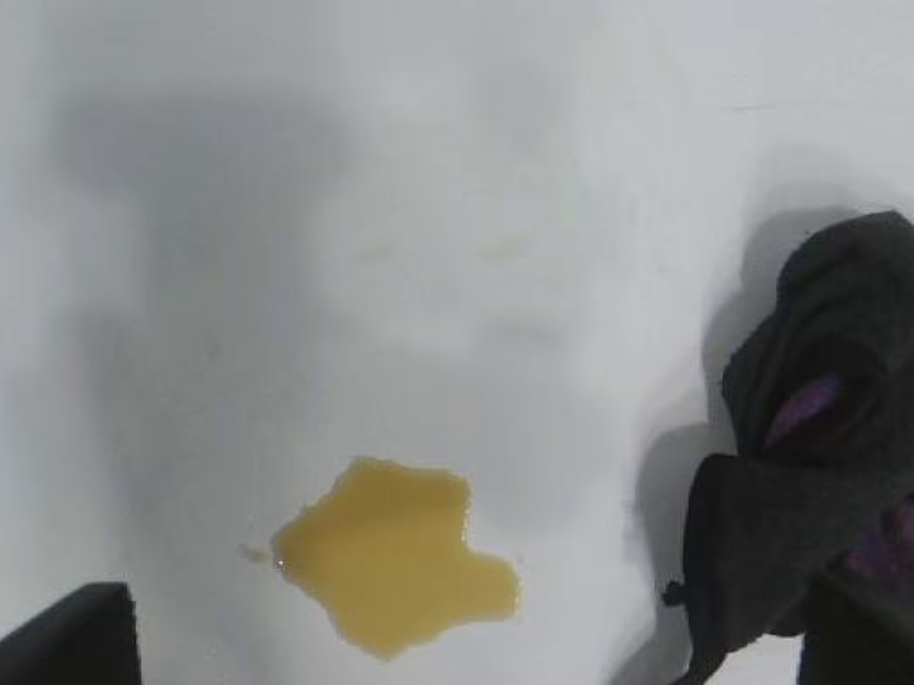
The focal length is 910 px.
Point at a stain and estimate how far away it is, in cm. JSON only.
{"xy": [378, 549], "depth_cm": 28.6}
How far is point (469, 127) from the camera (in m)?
0.274
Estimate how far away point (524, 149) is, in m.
0.270
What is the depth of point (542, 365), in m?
0.270
